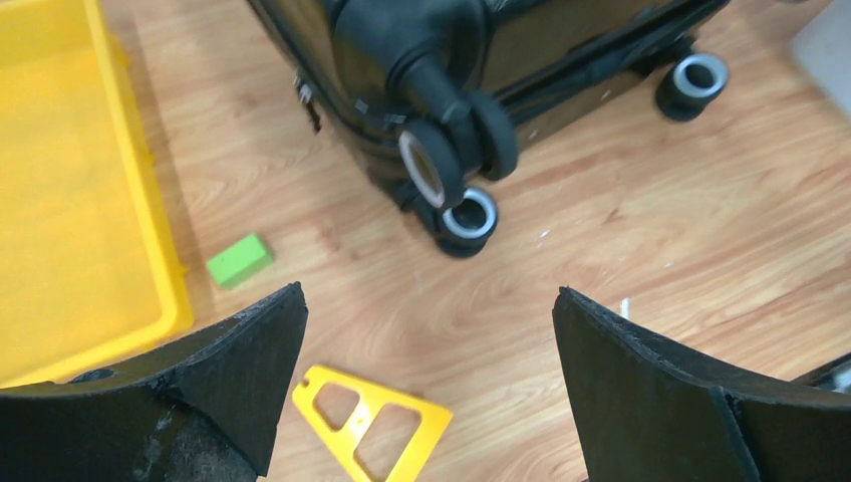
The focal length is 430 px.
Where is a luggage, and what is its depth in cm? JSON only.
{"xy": [445, 80], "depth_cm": 22.4}
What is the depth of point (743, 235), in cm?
43.5
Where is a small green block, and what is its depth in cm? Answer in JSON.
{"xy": [238, 263], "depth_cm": 38.3}
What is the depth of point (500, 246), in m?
0.423
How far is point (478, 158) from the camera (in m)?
0.238
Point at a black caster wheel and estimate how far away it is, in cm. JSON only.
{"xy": [695, 80], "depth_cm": 43.9}
